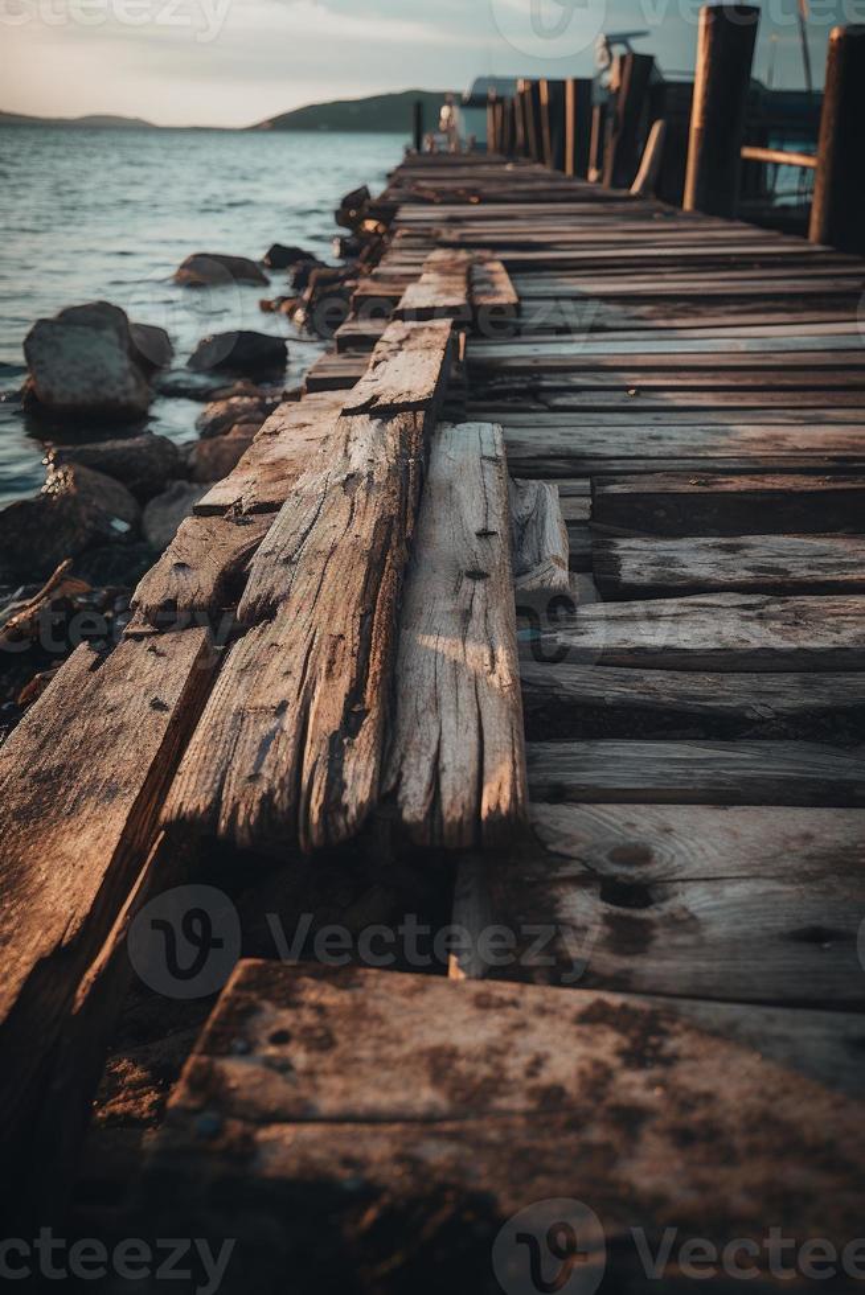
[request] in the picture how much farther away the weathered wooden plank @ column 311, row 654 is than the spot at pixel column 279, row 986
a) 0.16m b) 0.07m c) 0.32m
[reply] c) 0.32m
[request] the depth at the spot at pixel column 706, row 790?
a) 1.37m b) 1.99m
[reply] b) 1.99m
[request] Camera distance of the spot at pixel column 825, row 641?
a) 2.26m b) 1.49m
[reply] a) 2.26m
